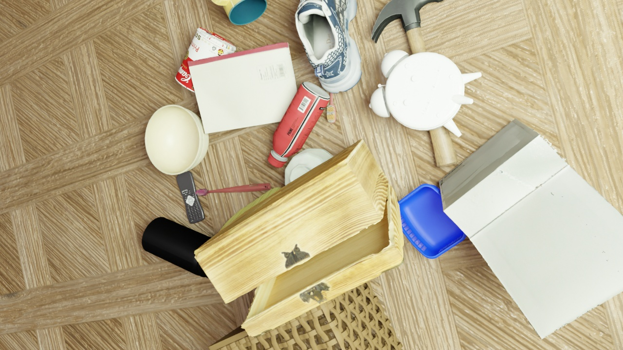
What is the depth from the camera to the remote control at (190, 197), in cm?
102.8
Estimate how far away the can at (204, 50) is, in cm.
94.1
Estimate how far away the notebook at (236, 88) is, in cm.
89.7
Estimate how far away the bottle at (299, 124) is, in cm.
87.3
